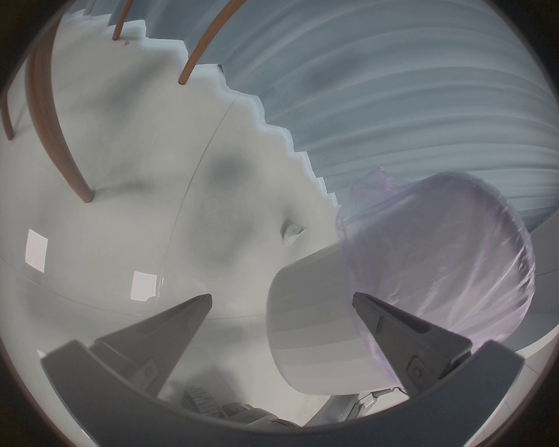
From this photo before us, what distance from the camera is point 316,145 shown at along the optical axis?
2.058ft

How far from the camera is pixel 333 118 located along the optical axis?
534 millimetres

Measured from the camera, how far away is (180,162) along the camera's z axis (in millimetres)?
321

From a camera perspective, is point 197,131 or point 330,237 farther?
point 330,237

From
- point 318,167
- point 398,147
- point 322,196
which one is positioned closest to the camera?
point 398,147

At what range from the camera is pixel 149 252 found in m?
0.27

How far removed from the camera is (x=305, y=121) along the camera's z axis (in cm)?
59.1

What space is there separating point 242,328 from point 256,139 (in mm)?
687

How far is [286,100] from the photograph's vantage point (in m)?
0.45

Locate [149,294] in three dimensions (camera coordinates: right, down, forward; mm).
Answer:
(-294, 159, 254)

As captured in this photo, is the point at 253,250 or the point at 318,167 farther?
the point at 318,167

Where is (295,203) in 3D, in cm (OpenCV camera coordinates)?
(7.5, -9.7, 72.3)

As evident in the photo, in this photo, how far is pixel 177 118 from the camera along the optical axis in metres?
0.30

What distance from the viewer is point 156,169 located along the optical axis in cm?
27.7

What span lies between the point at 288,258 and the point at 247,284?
0.25 metres

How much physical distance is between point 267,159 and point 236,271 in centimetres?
44.0

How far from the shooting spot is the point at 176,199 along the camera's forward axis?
317 mm

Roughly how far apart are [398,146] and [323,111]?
0.37 m

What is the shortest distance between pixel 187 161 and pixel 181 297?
0.35 metres

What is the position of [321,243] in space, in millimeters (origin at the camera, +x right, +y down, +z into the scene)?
(267, 126, 935)

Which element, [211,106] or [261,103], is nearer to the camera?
[211,106]

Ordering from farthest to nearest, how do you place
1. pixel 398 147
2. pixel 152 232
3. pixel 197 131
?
pixel 398 147, pixel 197 131, pixel 152 232

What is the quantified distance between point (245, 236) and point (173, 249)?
0.769ft
